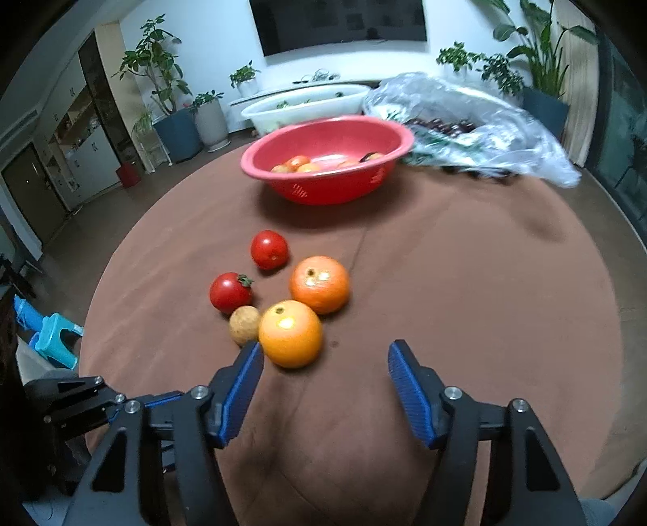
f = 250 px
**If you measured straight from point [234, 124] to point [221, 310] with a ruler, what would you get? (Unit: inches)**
Approximately 92.3 in

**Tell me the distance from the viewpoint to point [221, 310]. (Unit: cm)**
Approximately 17.2 cm

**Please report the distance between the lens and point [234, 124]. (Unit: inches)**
Approximately 72.4 in

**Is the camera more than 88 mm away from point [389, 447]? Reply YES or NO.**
YES

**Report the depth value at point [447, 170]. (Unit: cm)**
Approximately 24.7 cm

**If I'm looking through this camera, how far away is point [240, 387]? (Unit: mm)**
Approximately 84 mm

